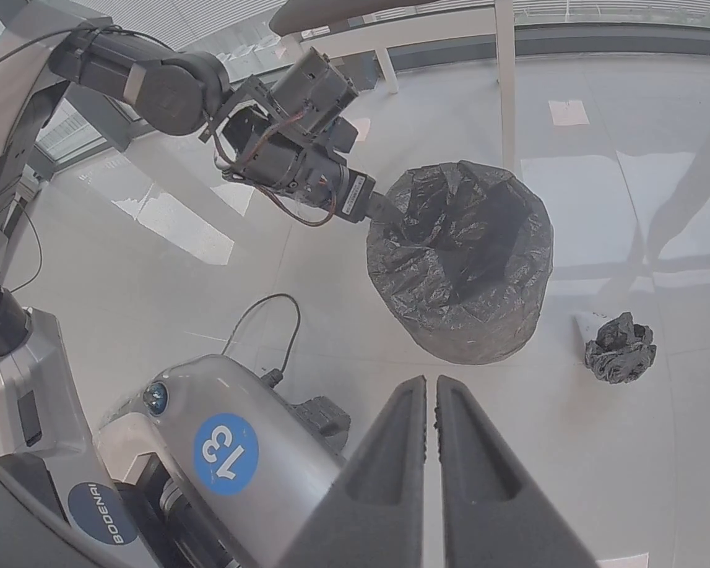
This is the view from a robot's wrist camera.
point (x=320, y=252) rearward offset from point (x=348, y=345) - 0.107 m
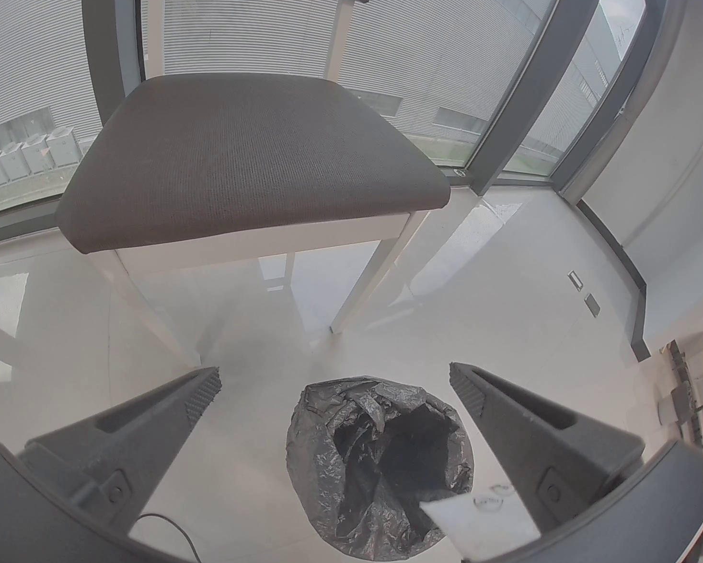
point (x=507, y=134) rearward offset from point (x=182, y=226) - 0.840 m
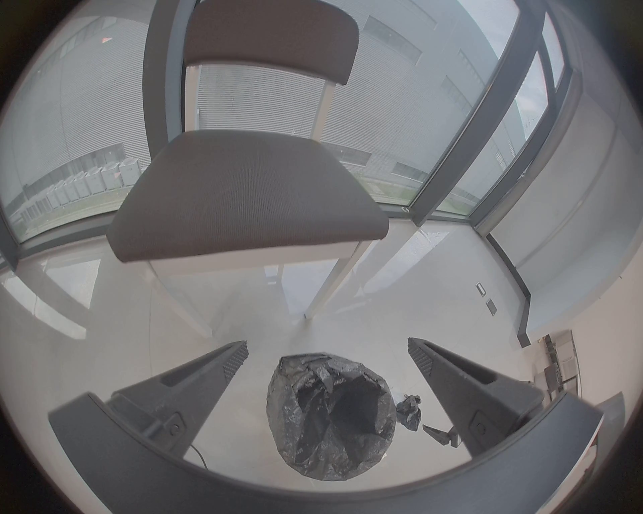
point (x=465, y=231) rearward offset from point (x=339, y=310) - 1.059 m
